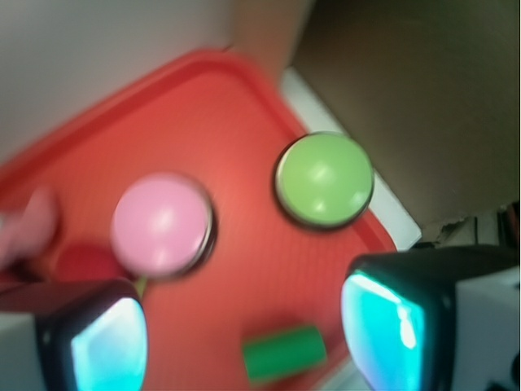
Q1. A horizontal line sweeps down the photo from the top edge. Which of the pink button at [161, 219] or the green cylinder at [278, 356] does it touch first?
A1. the pink button

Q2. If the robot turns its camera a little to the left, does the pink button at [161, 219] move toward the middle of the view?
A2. yes

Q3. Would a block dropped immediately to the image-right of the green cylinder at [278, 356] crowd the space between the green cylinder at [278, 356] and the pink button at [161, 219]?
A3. no

